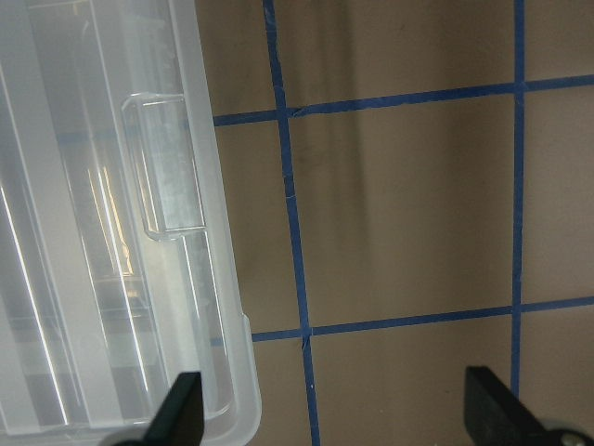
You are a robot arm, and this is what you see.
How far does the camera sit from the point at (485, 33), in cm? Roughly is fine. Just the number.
42
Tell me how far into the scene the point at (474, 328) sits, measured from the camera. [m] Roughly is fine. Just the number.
0.49
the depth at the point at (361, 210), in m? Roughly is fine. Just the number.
0.46
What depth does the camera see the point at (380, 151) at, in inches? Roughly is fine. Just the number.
17
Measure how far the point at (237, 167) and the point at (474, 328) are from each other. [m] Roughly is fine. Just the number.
0.32
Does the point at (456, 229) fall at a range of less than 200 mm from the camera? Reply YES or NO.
NO.
